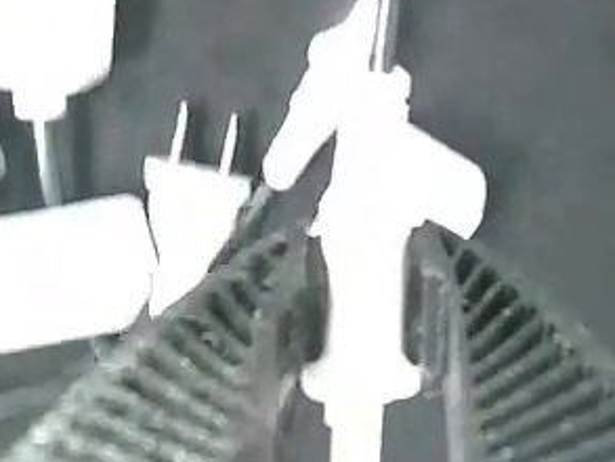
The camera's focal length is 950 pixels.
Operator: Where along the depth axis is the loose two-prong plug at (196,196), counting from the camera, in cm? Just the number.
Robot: 23
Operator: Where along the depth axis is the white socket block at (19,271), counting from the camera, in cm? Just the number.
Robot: 22
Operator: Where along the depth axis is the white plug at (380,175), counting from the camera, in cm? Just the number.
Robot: 13
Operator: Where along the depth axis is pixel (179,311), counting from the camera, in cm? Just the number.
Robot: 11
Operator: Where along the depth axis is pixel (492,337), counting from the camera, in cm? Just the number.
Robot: 11
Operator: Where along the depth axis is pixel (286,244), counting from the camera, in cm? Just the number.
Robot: 13
